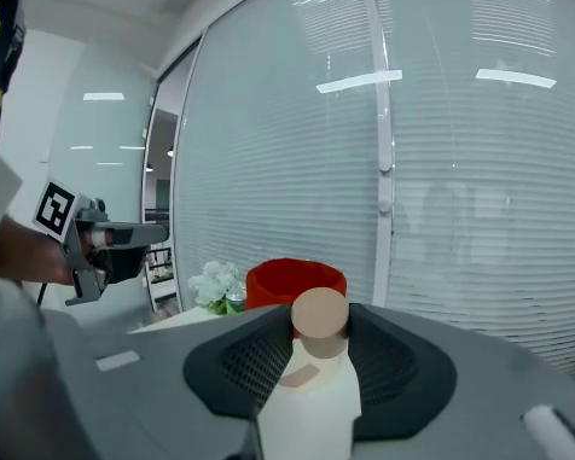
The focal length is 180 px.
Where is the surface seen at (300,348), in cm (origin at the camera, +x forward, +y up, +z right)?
(25.5, -18.2, 1.3)

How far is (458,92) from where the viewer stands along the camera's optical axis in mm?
233

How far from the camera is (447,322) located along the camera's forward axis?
0.31m

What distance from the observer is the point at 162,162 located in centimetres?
194.6

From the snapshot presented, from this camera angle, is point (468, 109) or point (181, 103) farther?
point (181, 103)

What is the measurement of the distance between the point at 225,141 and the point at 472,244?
88.8 cm

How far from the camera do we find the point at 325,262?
1.617ft

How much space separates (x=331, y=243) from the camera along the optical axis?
47.6 centimetres

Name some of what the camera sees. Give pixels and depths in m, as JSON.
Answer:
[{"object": "red container", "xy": [295, 277], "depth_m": 0.405}, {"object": "tan round block", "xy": [321, 315], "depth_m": 0.101}]

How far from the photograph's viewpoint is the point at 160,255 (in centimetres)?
203.5

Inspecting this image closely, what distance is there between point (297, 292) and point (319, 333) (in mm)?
318

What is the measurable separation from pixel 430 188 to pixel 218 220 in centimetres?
75.2

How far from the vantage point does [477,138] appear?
9.09 inches

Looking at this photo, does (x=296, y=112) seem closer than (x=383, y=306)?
No

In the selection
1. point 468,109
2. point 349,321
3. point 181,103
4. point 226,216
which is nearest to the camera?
point 349,321

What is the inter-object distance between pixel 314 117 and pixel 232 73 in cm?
56.3

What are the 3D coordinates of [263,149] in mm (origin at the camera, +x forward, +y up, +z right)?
(585, 271, -86)

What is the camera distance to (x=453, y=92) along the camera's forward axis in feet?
0.79
